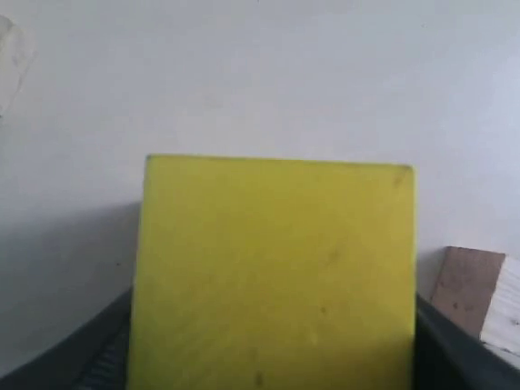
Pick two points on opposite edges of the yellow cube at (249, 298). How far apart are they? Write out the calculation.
True size ~ 5.3 cm
Edges: (133, 294), (414, 305)
Apparent size = sqrt((414 - 133)**2 + (305 - 294)**2) = 281 px
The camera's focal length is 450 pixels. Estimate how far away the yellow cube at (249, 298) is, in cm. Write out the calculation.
Distance from the camera = focal length * true size / apparent size = 450 * 5.3 / 281 = 8.5 cm
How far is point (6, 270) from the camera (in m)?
0.228
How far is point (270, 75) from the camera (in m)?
0.263
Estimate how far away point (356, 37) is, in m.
0.276
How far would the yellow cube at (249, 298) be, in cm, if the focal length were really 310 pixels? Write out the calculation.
Distance from the camera = focal length * true size / apparent size = 310 * 5.3 / 281 = 5.8 cm
